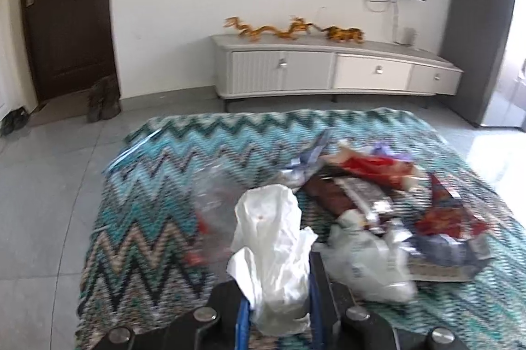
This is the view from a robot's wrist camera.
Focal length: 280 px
Vertical direction in the photo, the grey fridge at pixel (x=504, y=93) to the white tissue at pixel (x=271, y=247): down.
To reach the grey fridge at pixel (x=504, y=93), the white tissue would have to move horizontally in the image, toward the right.
the depth move for the white tissue to reach the grey fridge at pixel (x=504, y=93), relative to the camera, is farther
